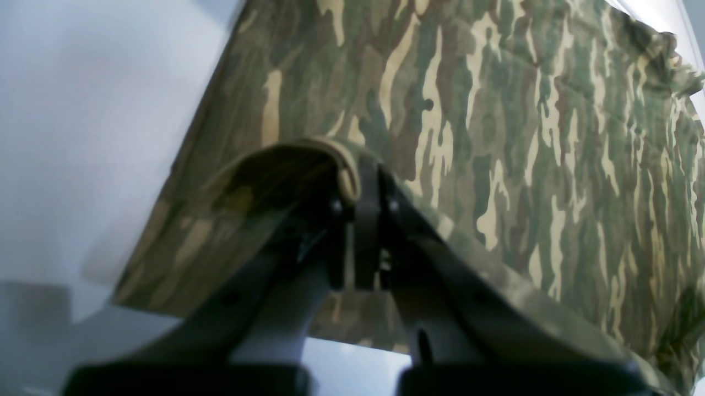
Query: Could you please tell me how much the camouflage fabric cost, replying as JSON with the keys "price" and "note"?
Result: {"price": null, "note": "The price can't be told from the photo."}
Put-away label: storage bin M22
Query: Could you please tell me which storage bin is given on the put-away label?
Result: Bin M22
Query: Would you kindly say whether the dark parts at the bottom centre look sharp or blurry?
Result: Blurry
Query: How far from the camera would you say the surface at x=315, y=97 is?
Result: about 7.1 in
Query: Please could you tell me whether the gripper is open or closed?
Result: Closed
